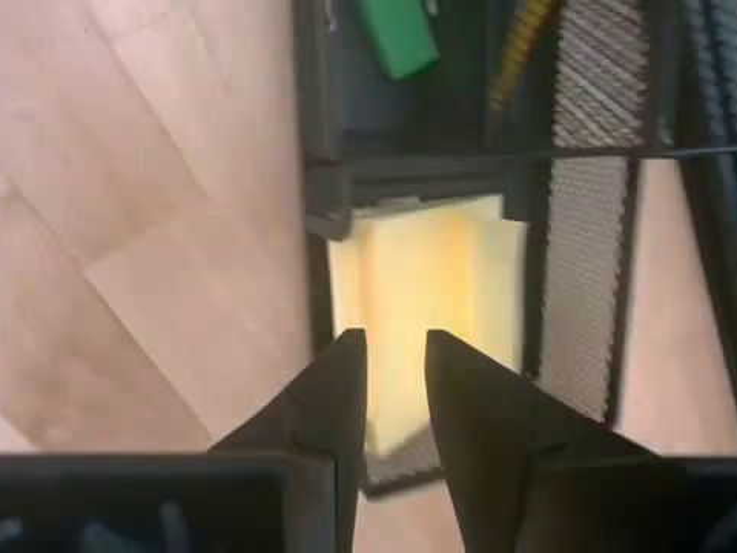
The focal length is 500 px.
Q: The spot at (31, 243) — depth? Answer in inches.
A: 5.9 in
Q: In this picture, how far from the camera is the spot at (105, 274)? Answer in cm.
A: 16.0 cm
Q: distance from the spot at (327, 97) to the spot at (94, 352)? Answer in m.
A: 0.114 m
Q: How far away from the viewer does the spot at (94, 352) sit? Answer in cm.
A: 16.4 cm
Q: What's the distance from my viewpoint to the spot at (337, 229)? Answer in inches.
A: 5.6 in
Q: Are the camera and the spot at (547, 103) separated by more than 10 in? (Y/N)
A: N
